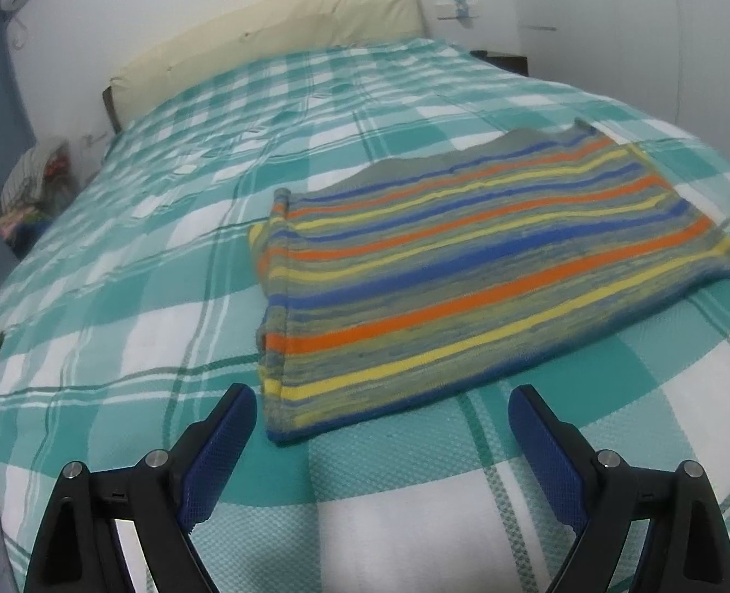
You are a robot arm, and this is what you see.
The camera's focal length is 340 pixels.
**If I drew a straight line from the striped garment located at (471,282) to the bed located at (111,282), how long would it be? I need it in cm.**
38.2

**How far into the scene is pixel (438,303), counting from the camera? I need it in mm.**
189

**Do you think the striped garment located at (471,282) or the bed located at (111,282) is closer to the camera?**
striped garment

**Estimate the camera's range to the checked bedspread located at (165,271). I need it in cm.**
29.2

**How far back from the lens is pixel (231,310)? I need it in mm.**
231

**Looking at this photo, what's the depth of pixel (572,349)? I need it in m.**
0.145

